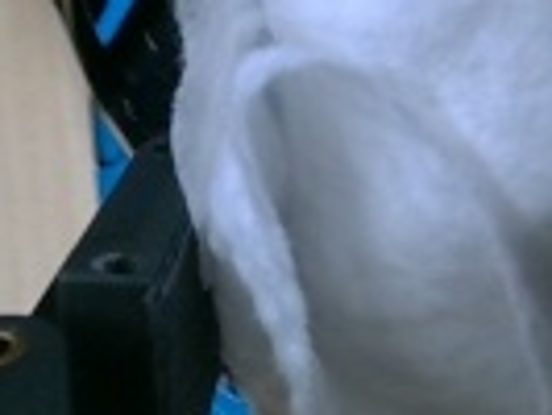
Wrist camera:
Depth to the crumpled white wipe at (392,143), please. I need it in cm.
About 6.8 centimeters.
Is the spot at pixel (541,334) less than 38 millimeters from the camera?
No.
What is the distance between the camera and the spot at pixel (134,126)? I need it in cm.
About 13.6 centimeters.
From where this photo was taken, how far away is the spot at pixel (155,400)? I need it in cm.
About 7.2 centimeters.
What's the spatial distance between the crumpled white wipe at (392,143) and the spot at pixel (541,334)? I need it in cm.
About 2.2 centimeters.
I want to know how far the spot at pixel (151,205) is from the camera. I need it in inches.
About 3.2 inches.
